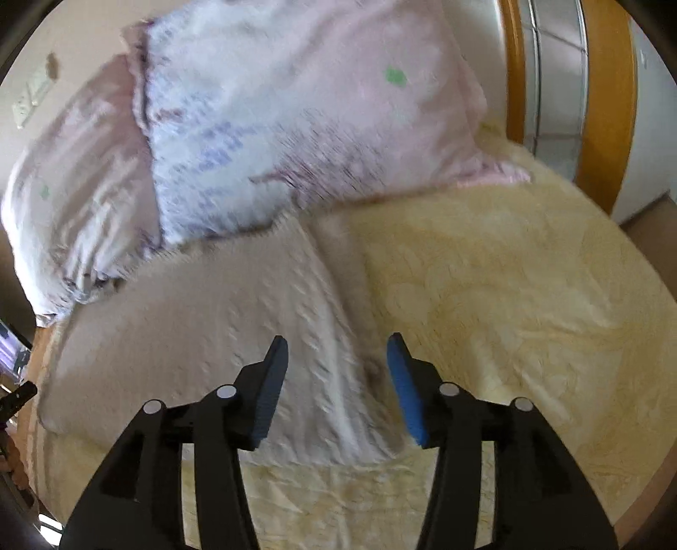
### Say the depth of the spot at (223, 249). Give it in cm. Digits only.
27

### Say the depth of the spot at (310, 149). Give it in cm. Digits only.
22

### Say the depth of the spot at (271, 198). Give it in cm. Digits only.
25

### Say the depth of the spot at (158, 91). Give it in cm. Digits only.
21

### Say the depth of the spot at (505, 190). Give it in cm. Digits only.
26

